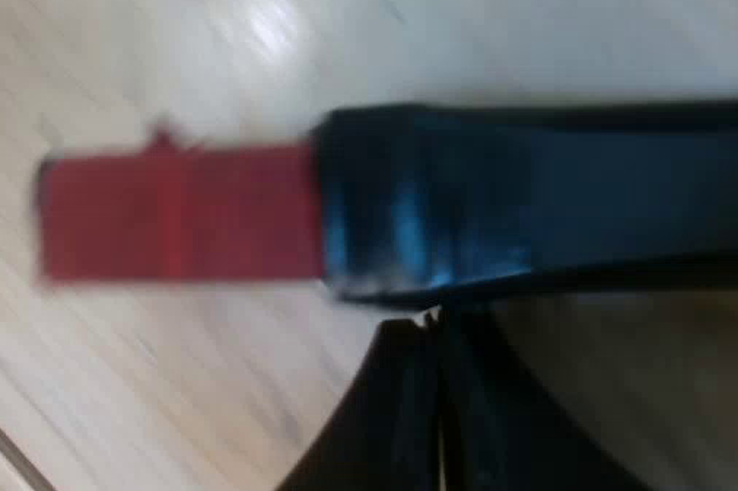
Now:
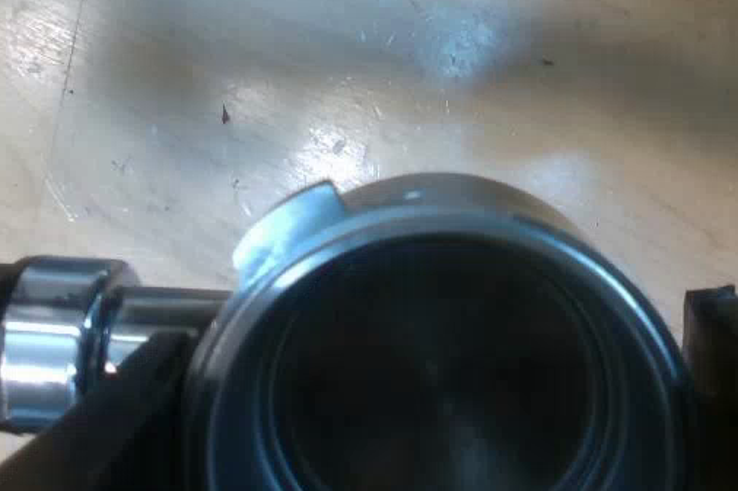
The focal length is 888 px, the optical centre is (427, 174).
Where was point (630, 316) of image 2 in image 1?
moved
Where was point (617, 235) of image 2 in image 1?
out of view
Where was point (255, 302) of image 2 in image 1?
moved
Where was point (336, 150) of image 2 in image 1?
out of view
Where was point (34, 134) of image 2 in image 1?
[280, 74]
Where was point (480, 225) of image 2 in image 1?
moved
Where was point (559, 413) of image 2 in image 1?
out of view
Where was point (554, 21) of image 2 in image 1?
out of view
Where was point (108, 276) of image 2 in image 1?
moved
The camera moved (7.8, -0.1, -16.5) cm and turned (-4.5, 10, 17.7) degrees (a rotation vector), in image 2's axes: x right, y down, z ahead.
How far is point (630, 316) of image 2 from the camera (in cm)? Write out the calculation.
In image 1: it moved, so can't triangulate
Depth by eye ≈ 10.3 cm
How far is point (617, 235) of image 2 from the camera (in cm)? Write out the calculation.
In image 1: out of view, so can't triangulate
Depth by eye ≈ 27.0 cm
